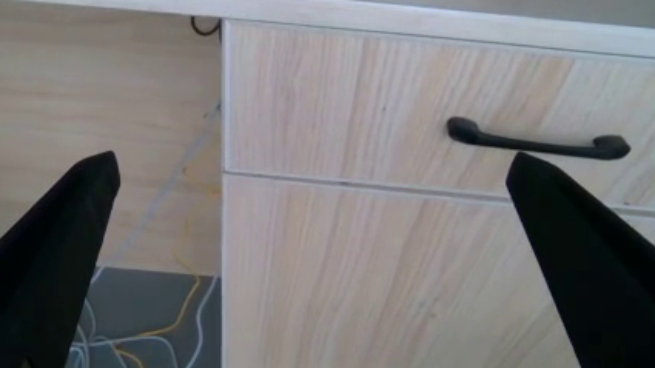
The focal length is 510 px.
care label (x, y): Not in frame.
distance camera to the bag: Not found.
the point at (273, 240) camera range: 45.0 cm.
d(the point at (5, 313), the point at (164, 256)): 120.1 cm.
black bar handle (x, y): (540, 140)
